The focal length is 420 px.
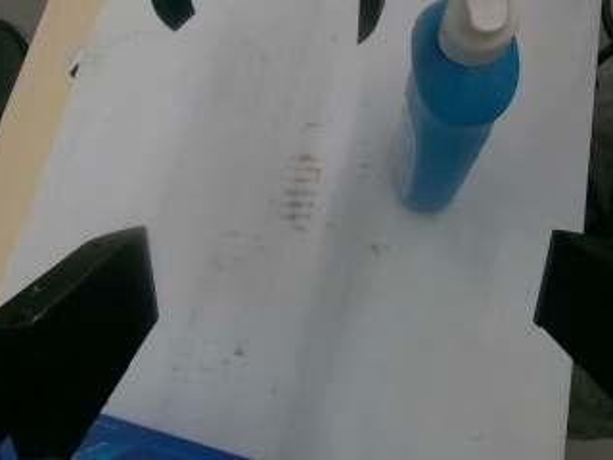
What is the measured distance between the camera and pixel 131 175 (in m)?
0.404

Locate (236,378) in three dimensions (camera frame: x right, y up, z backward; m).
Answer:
(-0.058, -0.124, -0.346)

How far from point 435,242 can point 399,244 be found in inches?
1.19

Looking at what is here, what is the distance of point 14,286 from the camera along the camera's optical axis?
0.392 m

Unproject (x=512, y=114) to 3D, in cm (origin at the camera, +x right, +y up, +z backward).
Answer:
(18.4, 10.4, -37.1)

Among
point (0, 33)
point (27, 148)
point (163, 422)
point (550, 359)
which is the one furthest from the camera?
point (0, 33)

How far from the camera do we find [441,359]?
0.330 m

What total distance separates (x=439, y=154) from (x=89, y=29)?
1.442 ft

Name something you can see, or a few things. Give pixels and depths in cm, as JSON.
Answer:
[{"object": "box", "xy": [135, 441], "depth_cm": 31.4}, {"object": "bottle", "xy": [451, 108], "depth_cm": 20.9}]

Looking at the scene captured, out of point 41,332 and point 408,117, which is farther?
point 408,117

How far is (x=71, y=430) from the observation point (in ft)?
0.226

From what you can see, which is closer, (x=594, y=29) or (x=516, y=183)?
(x=516, y=183)

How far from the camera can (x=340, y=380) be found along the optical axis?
1.099 ft

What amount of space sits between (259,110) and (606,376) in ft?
1.216

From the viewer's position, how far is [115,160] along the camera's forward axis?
410 mm

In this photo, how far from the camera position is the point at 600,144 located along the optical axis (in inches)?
18.80

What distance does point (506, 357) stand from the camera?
0.324 meters

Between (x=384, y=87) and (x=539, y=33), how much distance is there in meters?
0.152
